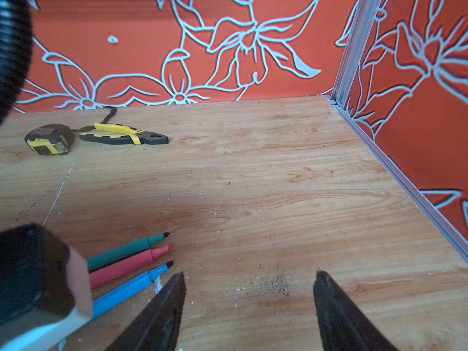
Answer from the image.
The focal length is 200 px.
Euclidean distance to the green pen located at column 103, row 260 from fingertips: 9 in.
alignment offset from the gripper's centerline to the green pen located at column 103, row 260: Left 7 in, down 4 in.
